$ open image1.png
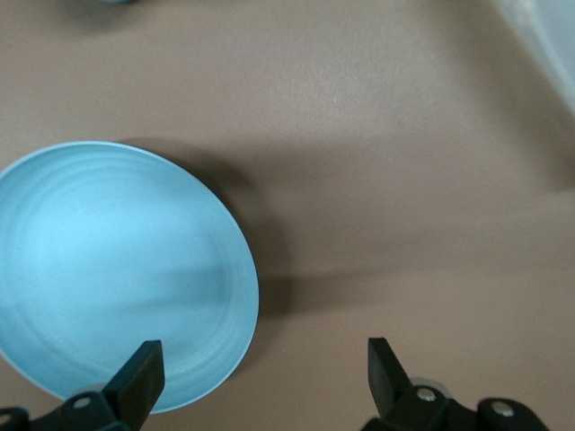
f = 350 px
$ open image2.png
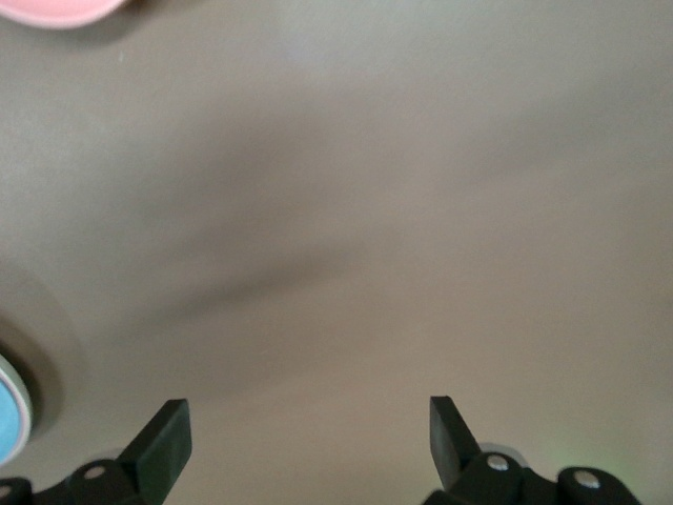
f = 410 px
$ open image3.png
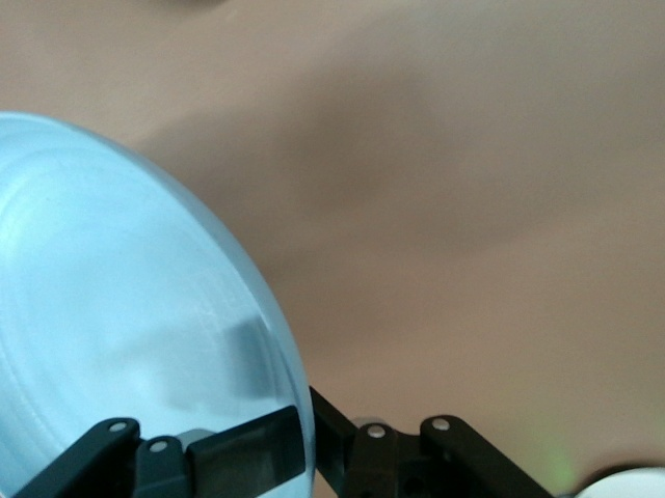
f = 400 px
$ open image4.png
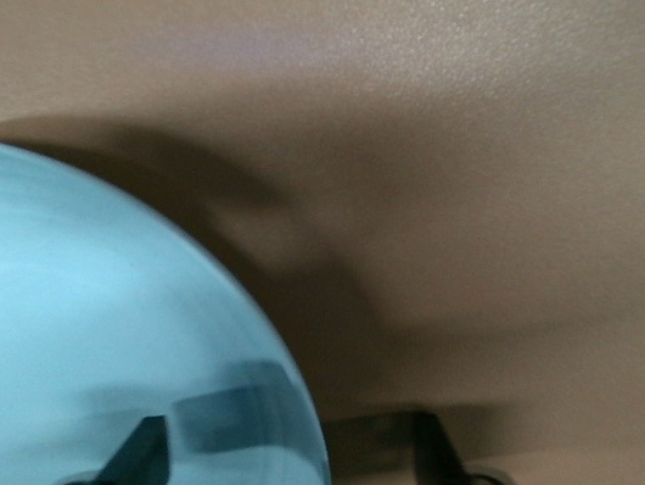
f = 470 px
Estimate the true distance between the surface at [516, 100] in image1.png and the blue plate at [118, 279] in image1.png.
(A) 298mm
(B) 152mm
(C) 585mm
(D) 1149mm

A

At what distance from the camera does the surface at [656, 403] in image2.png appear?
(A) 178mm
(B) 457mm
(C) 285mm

B

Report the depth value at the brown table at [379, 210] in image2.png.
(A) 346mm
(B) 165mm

A

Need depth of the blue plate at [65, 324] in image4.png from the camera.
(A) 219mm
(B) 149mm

B

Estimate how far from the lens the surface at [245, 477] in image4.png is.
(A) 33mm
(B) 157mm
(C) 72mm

B

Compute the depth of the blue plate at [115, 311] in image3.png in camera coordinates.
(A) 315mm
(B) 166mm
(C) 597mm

B

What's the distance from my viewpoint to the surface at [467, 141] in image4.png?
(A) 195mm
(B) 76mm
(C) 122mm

C

